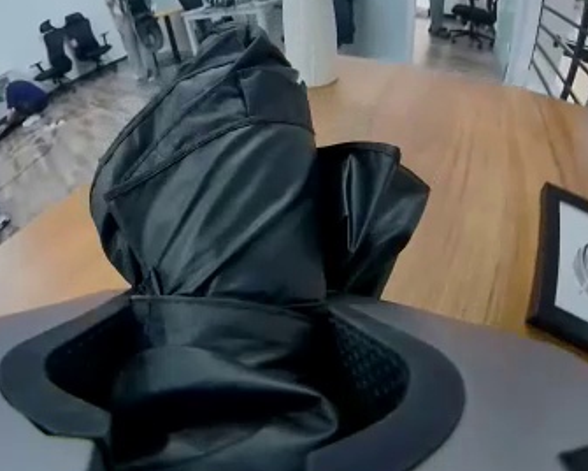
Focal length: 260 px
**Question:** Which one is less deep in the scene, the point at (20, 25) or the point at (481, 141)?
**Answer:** The point at (481, 141).

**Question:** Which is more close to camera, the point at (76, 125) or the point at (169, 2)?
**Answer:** The point at (76, 125).

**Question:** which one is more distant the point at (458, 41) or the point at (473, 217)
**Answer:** The point at (458, 41).

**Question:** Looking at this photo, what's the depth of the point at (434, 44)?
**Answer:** 2.61 meters.

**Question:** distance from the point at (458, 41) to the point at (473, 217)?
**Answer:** 3.93 meters.

